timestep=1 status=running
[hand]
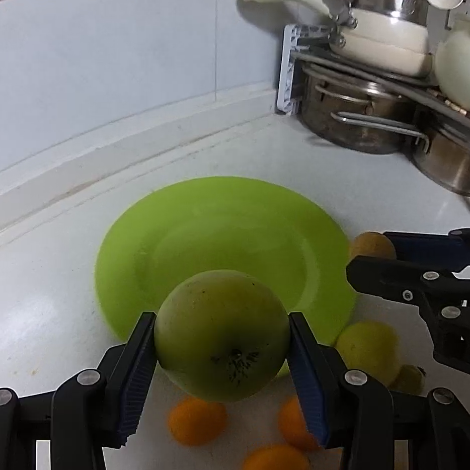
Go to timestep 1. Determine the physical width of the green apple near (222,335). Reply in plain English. roughly 1.8 inches
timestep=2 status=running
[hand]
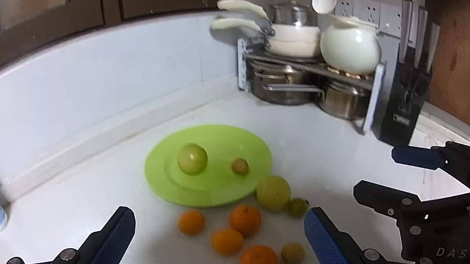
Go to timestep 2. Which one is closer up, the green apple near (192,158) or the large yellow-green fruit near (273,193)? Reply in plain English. The large yellow-green fruit.
